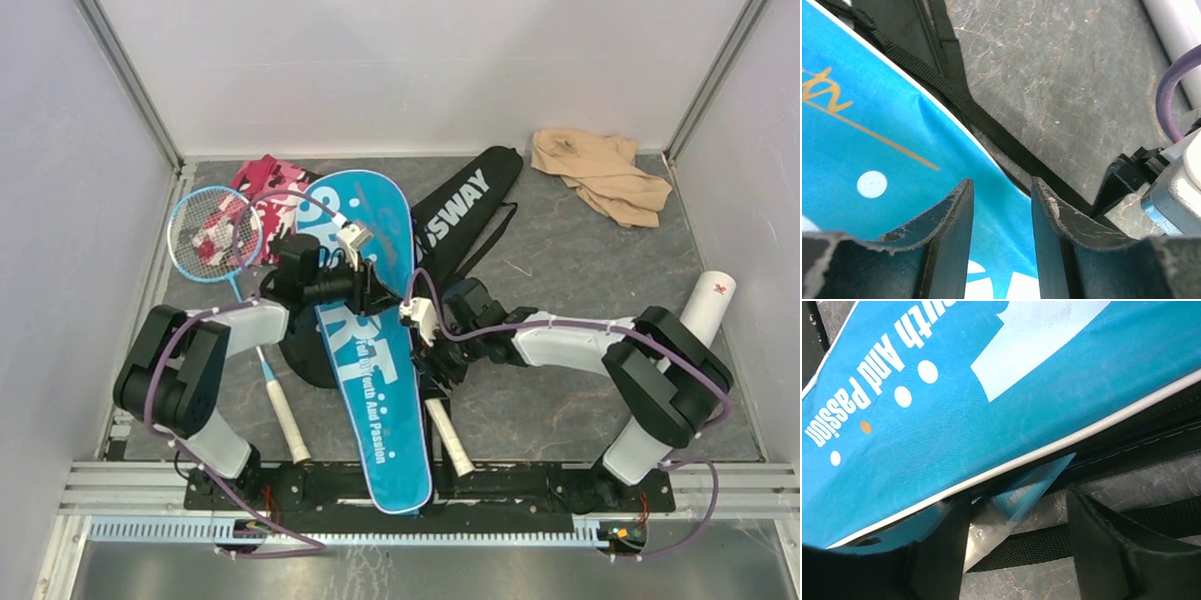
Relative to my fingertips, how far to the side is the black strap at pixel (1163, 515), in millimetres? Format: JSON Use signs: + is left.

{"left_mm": -74}

